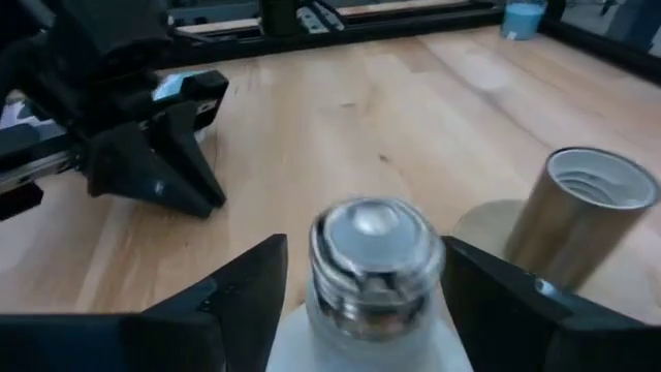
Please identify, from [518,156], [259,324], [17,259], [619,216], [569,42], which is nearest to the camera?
[259,324]

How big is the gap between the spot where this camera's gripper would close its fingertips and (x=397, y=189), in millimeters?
138

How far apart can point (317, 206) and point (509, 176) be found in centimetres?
14.5

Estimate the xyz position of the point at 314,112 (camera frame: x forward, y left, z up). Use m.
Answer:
(0.323, 0.018, 0.073)

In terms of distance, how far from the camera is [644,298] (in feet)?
0.57

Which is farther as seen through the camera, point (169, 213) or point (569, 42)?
point (569, 42)

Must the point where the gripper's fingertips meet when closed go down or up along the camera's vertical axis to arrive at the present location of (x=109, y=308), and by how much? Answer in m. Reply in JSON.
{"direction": "down", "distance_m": 0.047}

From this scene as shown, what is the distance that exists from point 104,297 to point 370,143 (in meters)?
0.21

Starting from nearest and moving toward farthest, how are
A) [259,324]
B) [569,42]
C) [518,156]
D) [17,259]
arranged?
[259,324] → [17,259] → [518,156] → [569,42]

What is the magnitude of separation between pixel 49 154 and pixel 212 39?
0.28 meters

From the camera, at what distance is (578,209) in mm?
131

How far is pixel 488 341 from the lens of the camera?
77mm

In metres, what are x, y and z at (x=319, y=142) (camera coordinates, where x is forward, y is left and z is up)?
(0.287, 0.012, 0.039)

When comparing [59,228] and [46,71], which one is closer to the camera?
[46,71]

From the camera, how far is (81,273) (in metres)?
0.20

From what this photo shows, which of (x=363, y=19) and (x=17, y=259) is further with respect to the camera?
(x=363, y=19)

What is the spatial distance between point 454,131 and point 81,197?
0.30 metres

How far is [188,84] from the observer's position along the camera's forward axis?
0.864ft

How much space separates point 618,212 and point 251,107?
0.29m

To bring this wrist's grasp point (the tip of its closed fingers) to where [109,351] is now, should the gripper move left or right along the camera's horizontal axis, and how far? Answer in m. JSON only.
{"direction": "left", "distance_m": 0.034}

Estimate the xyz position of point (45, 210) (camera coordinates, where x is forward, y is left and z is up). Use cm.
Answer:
(23.9, 20.7, -1.6)

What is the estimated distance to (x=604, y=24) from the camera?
1.415 feet

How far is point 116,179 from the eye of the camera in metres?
0.21

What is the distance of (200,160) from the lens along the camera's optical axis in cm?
23.1

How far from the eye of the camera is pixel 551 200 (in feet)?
0.46

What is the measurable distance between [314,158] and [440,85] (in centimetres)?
17.6

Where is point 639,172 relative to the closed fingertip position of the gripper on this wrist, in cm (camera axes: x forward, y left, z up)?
(2.0, -10.9, 2.5)
